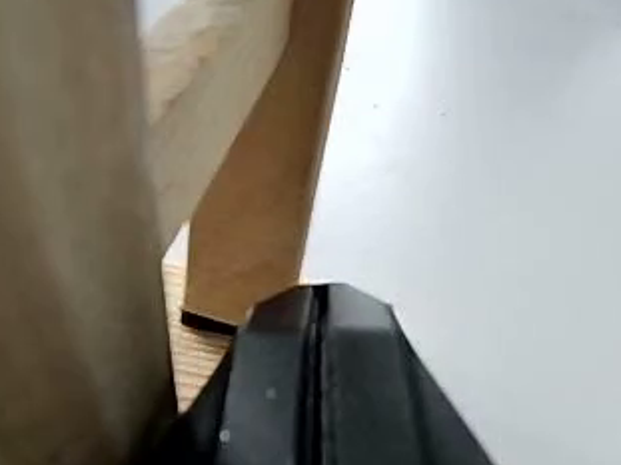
[request] How far off is the spot at column 500, row 266 from whoever took this picture?
1. 27cm
2. 15cm
[reply] 1
[request] So which is further, the spot at column 606, row 214 or the spot at column 594, row 18?
1. the spot at column 594, row 18
2. the spot at column 606, row 214
[reply] 1
[request] What's the distance from my viewpoint to the spot at column 566, row 336?
1. 51cm
2. 23cm
[reply] 2
[request] How far from the spot at column 70, row 278 is the spot at column 494, row 230?
1. 25cm
2. 14cm
[reply] 1
